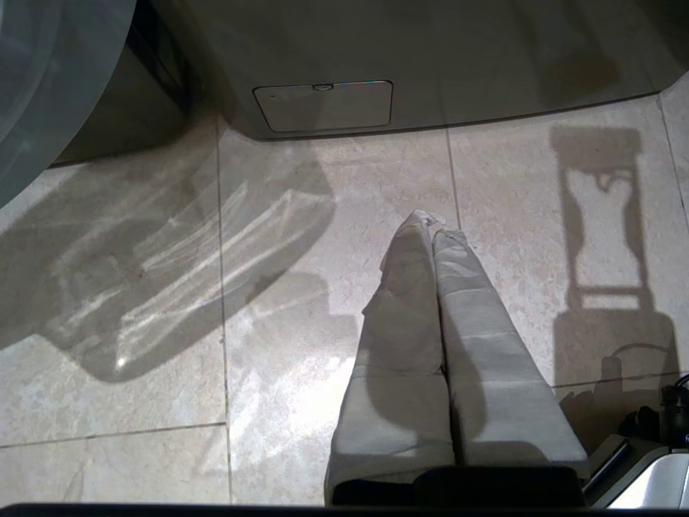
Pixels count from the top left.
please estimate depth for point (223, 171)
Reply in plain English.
The camera is 68 cm from point (223, 171).
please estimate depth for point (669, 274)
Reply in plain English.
The camera is 61 cm from point (669, 274).
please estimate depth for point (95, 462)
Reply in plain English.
The camera is 61 cm from point (95, 462).
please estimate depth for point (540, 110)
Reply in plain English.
The camera is 64 cm from point (540, 110).
